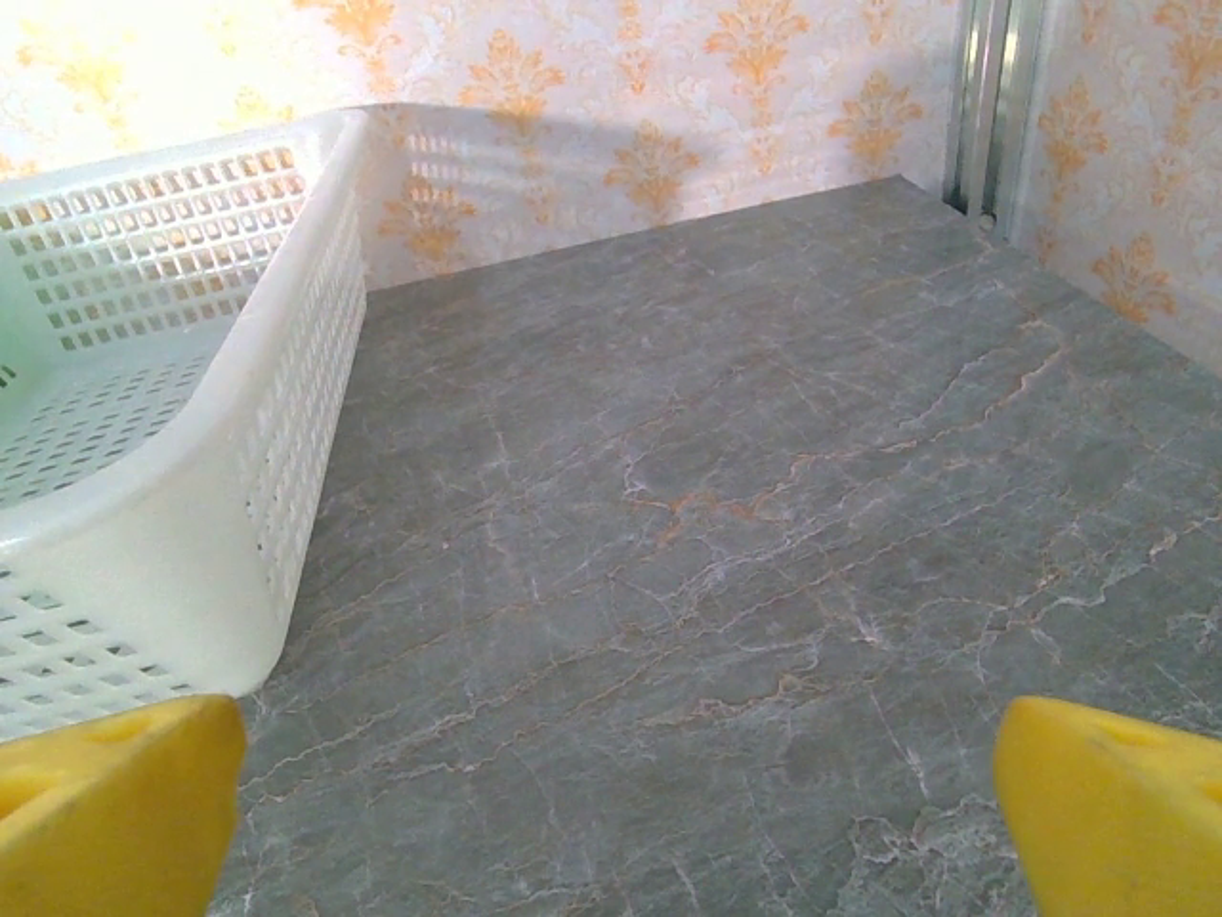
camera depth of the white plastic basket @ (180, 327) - 43.5 cm
